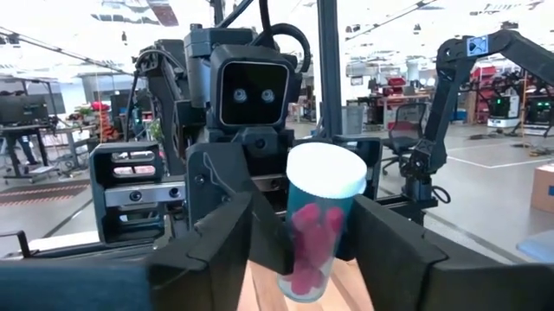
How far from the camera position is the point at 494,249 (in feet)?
6.545

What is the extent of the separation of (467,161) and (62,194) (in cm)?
577.8

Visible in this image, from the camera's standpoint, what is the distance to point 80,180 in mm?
4361

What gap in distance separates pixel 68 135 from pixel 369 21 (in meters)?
5.694

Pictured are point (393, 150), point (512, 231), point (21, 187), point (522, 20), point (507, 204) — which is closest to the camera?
point (512, 231)

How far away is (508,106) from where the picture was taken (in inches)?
188.55

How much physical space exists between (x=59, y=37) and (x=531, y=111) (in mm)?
7861

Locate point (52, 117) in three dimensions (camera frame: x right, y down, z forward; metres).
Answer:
(-3.843, -0.679, 4.708)

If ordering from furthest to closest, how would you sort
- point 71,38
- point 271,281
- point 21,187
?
point 71,38
point 21,187
point 271,281

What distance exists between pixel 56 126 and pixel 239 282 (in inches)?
238.41

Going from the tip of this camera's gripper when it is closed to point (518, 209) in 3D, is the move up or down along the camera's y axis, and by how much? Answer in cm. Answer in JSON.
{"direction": "down", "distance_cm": 46.1}

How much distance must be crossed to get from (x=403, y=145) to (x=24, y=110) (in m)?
5.770

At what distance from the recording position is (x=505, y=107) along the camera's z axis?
481.6 centimetres

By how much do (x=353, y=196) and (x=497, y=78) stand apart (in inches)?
238.75

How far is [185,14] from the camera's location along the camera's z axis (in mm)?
4764

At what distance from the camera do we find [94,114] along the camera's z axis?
512.5cm

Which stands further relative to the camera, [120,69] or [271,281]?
[120,69]

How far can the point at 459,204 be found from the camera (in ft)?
9.190

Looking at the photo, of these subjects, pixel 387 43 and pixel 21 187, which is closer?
pixel 21 187

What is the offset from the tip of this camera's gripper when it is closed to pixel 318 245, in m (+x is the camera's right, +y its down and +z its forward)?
(0.006, 0.016, 0.001)

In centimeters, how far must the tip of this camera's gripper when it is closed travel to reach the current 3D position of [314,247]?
1.7

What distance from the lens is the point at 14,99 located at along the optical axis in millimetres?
4304

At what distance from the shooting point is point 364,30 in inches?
200.31

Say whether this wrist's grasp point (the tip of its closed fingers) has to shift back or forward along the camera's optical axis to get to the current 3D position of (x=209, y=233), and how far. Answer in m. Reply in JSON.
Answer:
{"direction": "back", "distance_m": 0.039}

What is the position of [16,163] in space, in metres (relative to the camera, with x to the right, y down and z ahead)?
(-4.153, 0.093, 4.386)

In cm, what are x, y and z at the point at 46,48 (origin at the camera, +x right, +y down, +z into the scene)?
(-379.5, -178.4, 452.9)

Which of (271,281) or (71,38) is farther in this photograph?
(71,38)
